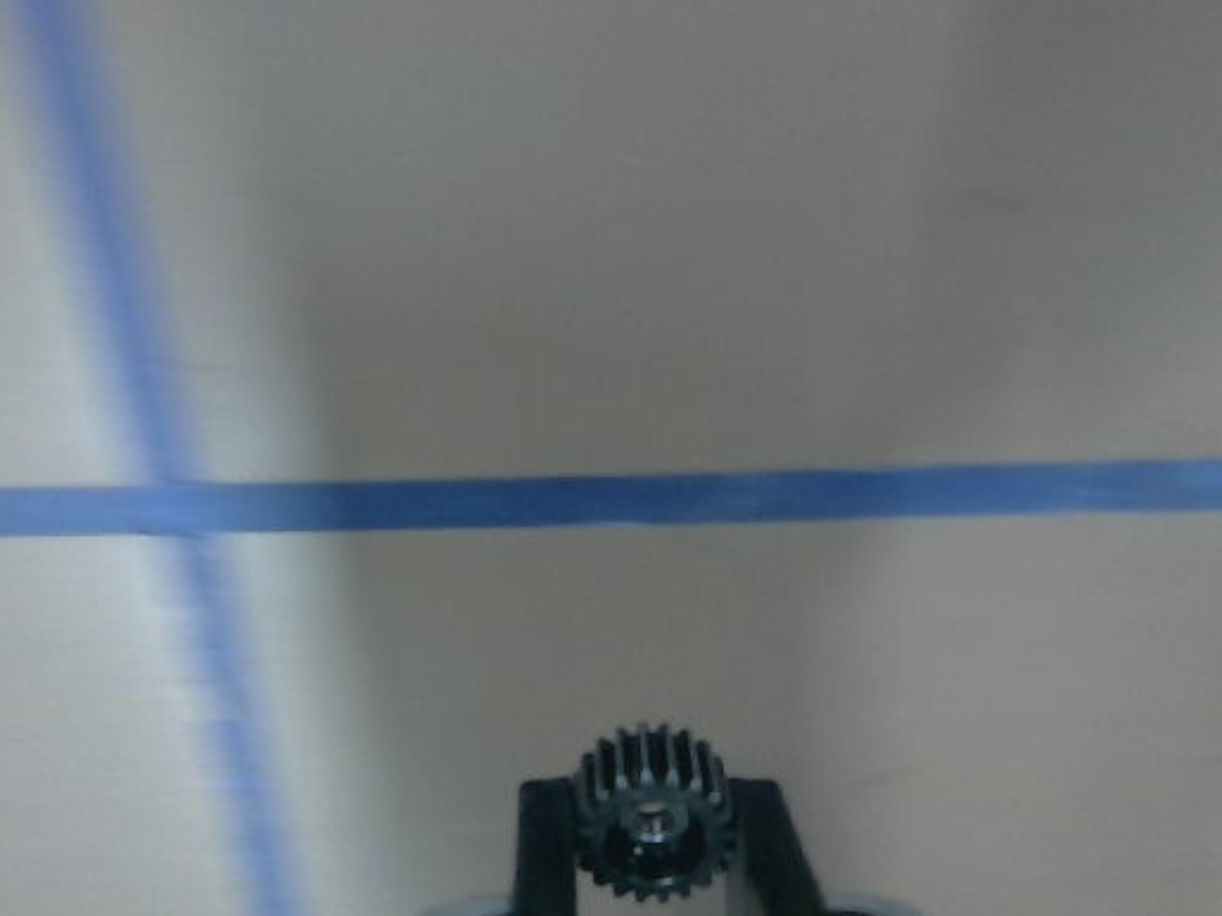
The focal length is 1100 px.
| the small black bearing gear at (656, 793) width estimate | 19 mm |
